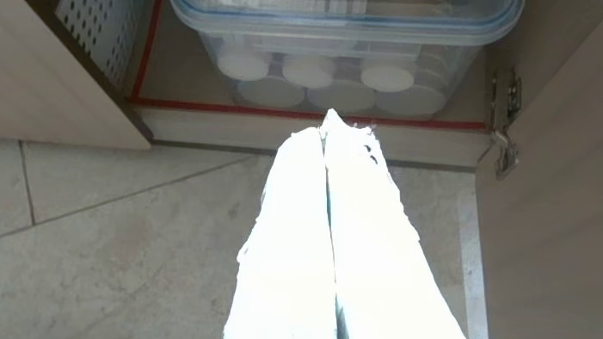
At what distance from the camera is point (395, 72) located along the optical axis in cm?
56.8

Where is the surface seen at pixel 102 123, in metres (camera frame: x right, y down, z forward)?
(-0.231, -0.053, 0.631)

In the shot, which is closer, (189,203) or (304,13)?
(304,13)

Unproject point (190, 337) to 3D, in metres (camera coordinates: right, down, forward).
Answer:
(-0.141, 0.213, 0.691)

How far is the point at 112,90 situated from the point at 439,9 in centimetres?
32.7

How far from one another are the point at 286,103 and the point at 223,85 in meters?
0.090

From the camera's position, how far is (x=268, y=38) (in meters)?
0.510

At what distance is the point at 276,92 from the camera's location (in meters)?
0.650

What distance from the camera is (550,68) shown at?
0.473m

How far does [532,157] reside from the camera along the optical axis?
1.638 feet

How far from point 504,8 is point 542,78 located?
75 millimetres

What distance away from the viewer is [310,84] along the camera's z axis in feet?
2.032

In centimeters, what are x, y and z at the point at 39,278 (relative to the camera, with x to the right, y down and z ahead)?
(-35.0, 14.6, 72.0)

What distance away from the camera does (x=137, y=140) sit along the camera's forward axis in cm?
68.2

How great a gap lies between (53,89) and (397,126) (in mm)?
375

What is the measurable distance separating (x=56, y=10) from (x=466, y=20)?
1.224 ft

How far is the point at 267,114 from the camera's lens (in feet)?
2.163

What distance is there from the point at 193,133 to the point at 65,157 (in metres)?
0.218

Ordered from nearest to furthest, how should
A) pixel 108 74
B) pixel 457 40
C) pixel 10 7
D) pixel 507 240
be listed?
pixel 10 7
pixel 457 40
pixel 507 240
pixel 108 74

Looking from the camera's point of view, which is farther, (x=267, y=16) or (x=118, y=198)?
(x=118, y=198)

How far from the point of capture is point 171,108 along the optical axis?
664 mm

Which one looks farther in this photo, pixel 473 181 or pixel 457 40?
pixel 473 181

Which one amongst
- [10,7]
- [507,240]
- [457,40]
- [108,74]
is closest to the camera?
[10,7]
